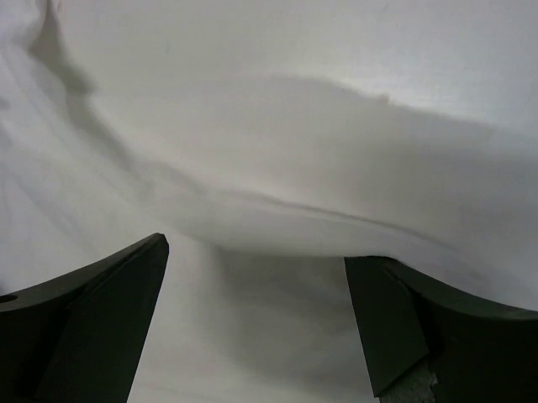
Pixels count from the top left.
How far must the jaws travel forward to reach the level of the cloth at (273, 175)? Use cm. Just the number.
3.3
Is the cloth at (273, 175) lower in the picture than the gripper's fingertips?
no
